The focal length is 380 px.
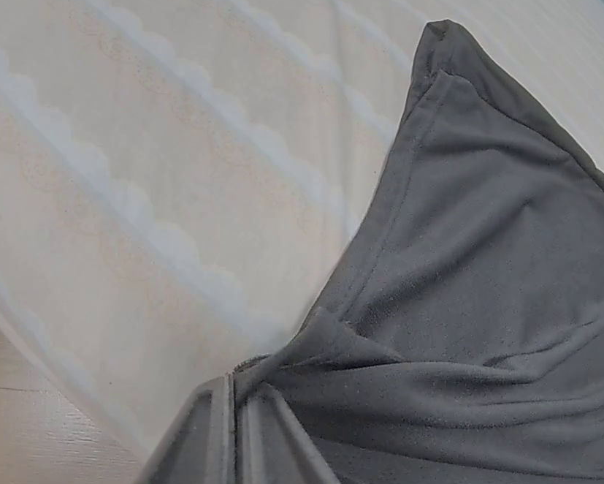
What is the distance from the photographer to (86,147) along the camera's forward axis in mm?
155

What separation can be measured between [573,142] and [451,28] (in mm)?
154

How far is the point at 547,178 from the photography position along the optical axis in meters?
0.287

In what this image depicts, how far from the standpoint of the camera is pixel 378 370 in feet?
0.528

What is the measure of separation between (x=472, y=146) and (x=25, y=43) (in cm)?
29.6

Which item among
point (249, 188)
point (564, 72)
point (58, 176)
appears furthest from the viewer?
point (564, 72)

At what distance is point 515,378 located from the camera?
0.193 m

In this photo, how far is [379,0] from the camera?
294mm

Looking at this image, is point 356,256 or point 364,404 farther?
point 356,256

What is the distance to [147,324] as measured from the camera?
0.494ft

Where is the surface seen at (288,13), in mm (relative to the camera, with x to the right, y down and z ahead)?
(-6, -161, 239)

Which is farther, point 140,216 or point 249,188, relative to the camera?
point 249,188

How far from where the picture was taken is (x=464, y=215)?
23.5cm

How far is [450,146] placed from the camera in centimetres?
25.1

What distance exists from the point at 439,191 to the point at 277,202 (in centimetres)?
10.8

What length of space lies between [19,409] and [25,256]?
0.453 meters

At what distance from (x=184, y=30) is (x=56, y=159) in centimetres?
11.2

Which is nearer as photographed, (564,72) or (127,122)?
(127,122)

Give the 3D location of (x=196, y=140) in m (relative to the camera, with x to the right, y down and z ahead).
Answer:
(-0.053, -0.050, 0.180)

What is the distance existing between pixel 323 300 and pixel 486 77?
0.808 feet

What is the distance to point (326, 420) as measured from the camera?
15.6cm

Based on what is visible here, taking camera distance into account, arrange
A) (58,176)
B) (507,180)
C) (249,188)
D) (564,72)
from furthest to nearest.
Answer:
(564,72) → (507,180) → (249,188) → (58,176)

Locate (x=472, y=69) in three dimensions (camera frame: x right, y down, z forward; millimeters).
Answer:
(147, -139, 288)
